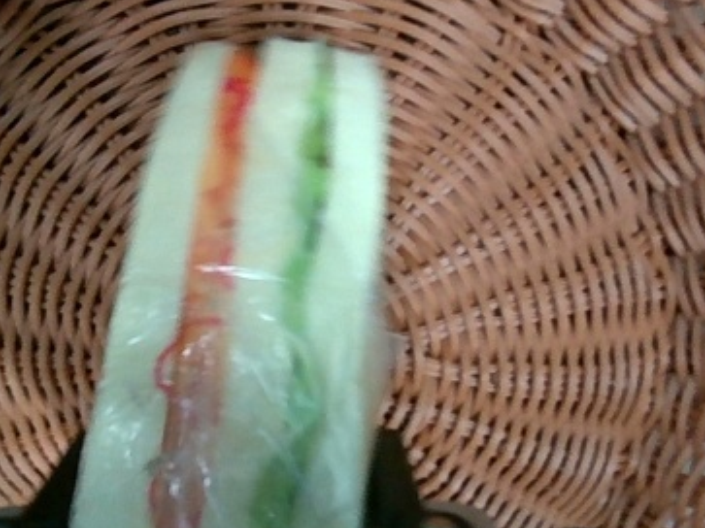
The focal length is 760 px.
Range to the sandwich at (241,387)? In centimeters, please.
Around 14.1 cm.
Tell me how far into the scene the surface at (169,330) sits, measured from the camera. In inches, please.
Around 5.7 in.
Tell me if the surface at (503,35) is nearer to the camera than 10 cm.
No.
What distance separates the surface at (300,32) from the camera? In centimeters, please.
Around 19.1 cm.
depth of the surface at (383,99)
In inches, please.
Around 7.6 in.
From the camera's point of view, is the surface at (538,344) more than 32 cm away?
No.
